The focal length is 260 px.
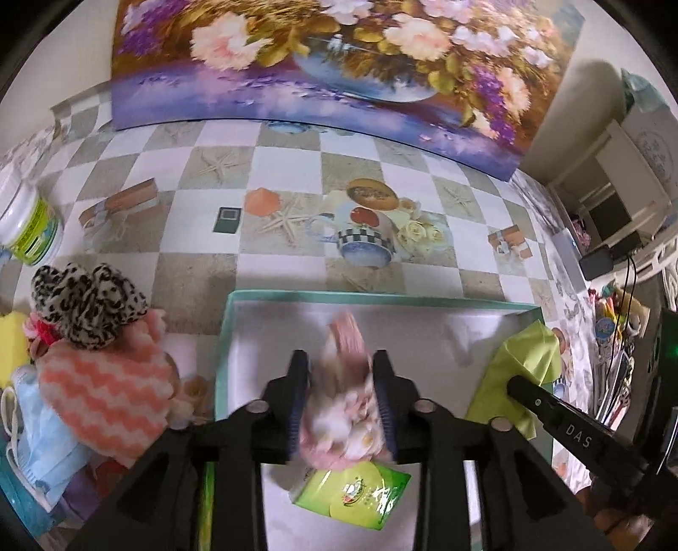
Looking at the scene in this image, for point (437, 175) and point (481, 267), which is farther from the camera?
point (437, 175)

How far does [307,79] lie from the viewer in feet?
0.69

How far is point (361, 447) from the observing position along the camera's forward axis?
0.10m

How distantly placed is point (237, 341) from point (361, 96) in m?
0.28

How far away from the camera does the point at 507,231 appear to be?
11.36 inches

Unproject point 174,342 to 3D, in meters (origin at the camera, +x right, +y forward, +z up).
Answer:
(-0.111, 0.150, -0.035)

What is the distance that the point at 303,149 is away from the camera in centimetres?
23.9

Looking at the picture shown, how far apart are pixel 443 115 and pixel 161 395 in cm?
39.0

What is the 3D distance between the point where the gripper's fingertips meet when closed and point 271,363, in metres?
0.05

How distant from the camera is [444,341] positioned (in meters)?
0.20

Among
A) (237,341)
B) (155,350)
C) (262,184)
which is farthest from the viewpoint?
(262,184)

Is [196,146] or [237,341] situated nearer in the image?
[237,341]

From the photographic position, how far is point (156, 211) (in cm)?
17.5

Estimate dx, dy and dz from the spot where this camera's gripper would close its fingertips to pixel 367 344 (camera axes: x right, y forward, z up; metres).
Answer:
(0.021, 0.051, -0.003)

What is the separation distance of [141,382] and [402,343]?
0.18 metres

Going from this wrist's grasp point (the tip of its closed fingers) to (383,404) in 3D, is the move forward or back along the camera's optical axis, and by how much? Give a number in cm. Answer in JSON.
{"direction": "back", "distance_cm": 4.4}

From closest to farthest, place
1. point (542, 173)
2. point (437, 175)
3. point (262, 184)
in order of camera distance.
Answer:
point (262, 184)
point (437, 175)
point (542, 173)

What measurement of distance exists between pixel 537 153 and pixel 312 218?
0.54 m

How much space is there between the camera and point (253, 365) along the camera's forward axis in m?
0.16

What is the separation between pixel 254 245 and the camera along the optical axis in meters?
0.19

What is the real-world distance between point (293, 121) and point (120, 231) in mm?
217

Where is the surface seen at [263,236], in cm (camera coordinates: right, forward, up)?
(-5.8, 19.3, 4.3)

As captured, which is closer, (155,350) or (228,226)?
(155,350)

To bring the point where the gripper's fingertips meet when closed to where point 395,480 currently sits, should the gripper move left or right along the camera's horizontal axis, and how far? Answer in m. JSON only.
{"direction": "right", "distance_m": 0.037}

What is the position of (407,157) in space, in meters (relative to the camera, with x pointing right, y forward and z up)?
(0.084, 0.279, 0.163)

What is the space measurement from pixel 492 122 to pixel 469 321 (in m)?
0.28

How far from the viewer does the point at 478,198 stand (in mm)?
292
